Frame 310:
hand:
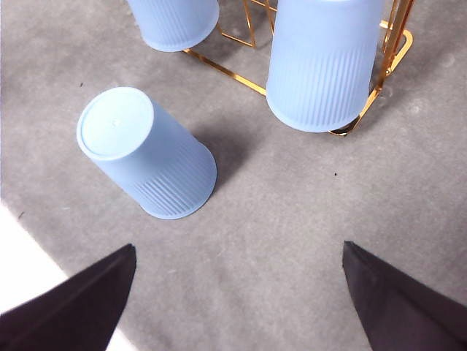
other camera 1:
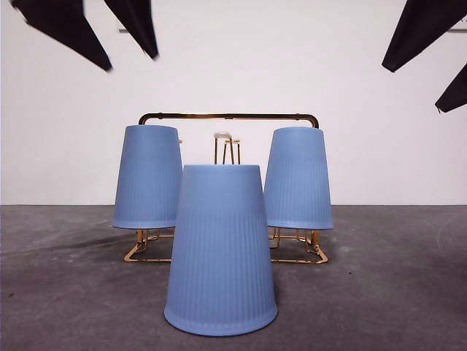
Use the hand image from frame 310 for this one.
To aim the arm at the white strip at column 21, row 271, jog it 21 cm to the left and 13 cm down.
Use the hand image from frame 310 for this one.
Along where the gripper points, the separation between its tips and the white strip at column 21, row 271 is 16 cm.
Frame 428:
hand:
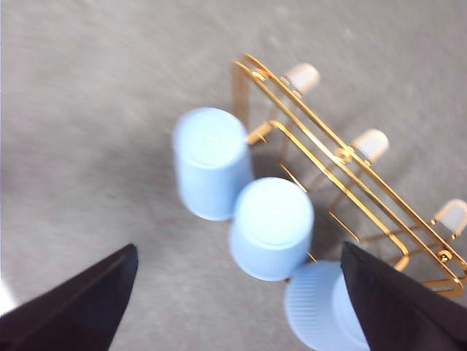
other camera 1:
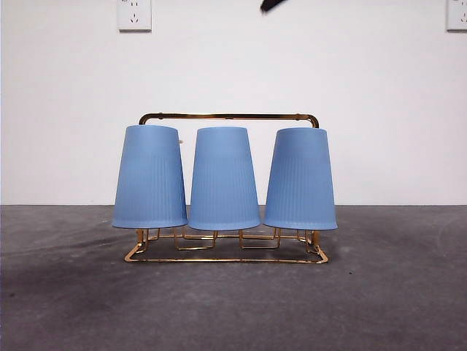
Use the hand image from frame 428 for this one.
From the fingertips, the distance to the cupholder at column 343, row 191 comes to 31 cm.
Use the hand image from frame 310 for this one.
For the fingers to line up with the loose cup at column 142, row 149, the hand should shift 6 cm to the left.
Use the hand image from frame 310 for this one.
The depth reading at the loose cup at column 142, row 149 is 22 cm.
